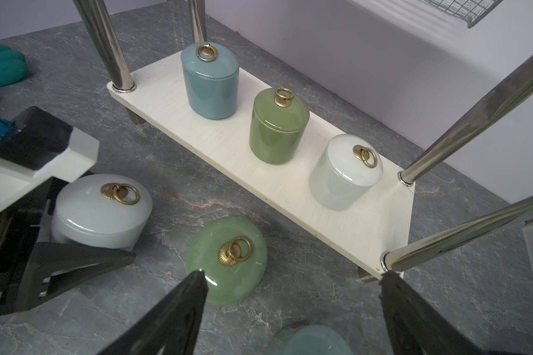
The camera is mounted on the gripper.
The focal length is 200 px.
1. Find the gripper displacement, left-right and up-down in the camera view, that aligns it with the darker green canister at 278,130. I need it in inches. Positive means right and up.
-0.7, 0.6
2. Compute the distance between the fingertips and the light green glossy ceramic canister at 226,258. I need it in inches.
4.9
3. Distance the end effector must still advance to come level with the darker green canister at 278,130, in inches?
7.1
